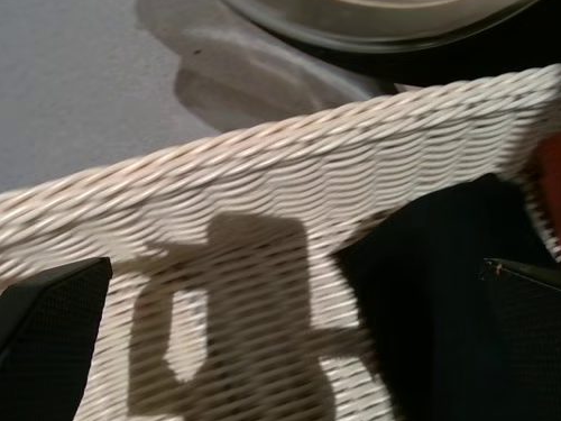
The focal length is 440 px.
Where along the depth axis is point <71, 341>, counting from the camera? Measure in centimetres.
8.5 cm
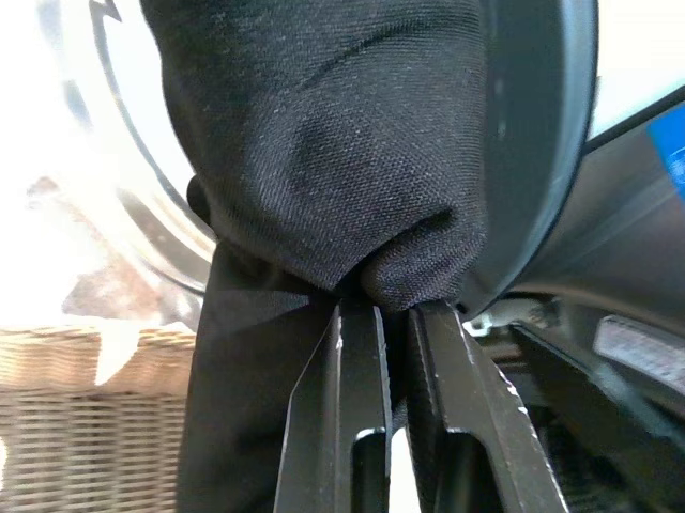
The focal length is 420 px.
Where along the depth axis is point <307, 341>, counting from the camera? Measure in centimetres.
11.1 cm
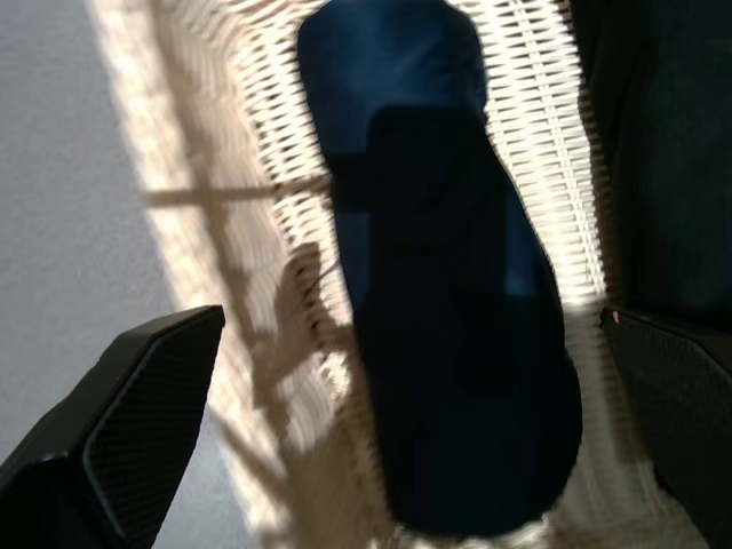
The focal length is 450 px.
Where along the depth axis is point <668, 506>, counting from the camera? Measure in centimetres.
20.4 cm
